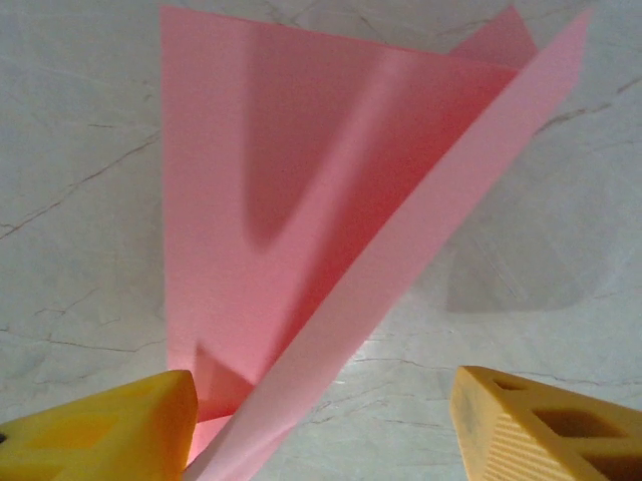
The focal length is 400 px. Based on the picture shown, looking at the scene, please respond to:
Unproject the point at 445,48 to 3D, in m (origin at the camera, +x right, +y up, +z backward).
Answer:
(0.028, 0.042, -0.086)

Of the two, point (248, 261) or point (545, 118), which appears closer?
point (545, 118)

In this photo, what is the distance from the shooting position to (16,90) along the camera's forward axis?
10.0cm

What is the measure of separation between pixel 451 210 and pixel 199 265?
7.0 centimetres

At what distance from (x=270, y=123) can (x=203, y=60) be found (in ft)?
0.070

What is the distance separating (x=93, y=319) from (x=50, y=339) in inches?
0.78

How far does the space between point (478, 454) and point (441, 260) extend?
0.046m

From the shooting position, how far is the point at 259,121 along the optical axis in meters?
0.096

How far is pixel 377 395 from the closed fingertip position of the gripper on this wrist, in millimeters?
37

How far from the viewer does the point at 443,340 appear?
113 mm

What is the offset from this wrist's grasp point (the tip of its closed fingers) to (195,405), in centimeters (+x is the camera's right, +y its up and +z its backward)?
(-3.1, -0.4, -0.2)

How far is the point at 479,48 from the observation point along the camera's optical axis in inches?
3.34

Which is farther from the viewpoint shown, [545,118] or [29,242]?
[29,242]

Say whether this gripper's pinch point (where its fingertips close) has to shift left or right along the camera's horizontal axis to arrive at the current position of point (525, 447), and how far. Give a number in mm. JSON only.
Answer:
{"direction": "right", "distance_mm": 32}

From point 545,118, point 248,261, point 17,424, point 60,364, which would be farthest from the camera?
point 60,364

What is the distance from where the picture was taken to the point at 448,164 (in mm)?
89

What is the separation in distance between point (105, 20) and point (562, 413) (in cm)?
12.8

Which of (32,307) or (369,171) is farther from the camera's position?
(32,307)

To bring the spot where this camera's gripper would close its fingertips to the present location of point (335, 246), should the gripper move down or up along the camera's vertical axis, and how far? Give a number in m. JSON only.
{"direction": "up", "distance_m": 0.034}

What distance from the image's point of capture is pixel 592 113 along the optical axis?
0.286 ft

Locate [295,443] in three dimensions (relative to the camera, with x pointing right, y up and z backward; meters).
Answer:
(-0.007, -0.069, -0.134)

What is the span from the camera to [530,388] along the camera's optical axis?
7.6 centimetres

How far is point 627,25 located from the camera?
0.081m

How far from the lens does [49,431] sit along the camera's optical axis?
0.067 metres

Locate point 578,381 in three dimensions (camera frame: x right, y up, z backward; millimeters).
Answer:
(76, -40, -113)

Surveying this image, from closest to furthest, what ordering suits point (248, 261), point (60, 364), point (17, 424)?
point (17, 424) < point (248, 261) < point (60, 364)

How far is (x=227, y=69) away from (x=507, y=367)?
11.1cm
